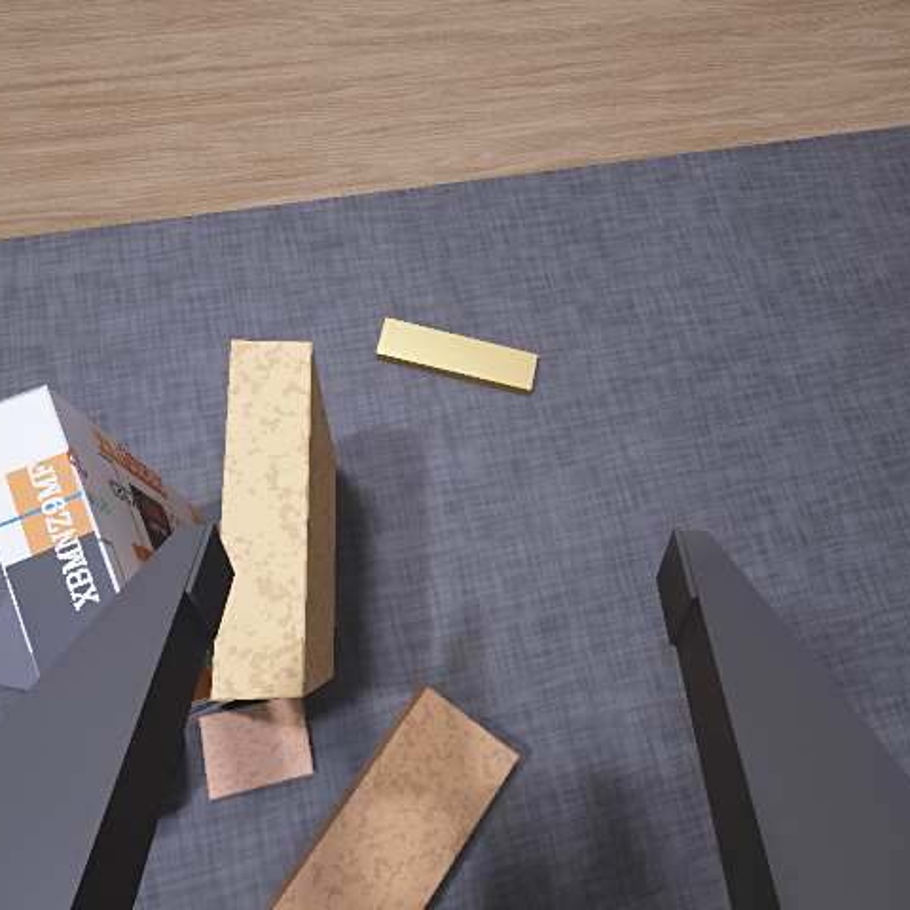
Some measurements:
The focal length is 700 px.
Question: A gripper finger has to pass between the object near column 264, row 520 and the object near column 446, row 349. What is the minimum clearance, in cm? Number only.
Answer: 6.8

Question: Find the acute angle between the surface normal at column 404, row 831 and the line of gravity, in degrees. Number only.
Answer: 0

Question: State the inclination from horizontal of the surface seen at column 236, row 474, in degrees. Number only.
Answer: 2

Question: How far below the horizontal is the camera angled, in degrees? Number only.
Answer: 73

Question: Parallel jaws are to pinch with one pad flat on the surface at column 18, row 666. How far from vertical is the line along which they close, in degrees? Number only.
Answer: 0

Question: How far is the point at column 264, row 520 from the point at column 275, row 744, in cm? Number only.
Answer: 17.9

